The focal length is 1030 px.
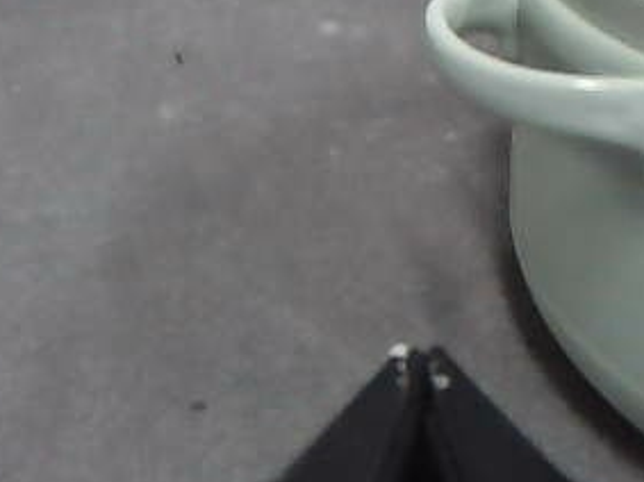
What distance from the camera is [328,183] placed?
1.311 ft

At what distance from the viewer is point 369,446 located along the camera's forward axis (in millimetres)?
104

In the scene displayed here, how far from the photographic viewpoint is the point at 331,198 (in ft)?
1.280

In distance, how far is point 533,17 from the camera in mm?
232

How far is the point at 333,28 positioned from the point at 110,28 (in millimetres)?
121

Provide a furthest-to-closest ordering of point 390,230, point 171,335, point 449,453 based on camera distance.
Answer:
point 390,230 > point 171,335 > point 449,453

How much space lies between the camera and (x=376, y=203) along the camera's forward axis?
15.16 inches

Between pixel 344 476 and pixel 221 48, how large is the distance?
1.438 ft

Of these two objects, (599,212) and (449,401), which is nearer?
(449,401)

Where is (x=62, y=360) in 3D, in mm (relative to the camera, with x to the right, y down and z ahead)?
(-79, 36, 332)

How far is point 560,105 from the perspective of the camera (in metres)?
0.192

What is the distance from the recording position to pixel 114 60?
51.9 centimetres

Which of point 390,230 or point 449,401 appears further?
point 390,230

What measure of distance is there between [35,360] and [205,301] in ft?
0.180

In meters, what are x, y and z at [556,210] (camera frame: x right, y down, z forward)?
(0.059, -0.008, 0.254)

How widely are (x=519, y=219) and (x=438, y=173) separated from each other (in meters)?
0.105

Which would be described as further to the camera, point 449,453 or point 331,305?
point 331,305

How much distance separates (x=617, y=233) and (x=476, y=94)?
52 millimetres

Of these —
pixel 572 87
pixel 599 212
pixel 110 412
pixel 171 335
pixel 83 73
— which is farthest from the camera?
pixel 83 73

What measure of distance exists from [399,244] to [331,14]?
0.704 ft

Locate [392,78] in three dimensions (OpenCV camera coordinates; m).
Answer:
(0.032, -0.075, 0.468)

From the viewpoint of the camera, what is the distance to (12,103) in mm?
488

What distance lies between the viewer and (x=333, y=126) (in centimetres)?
43.7
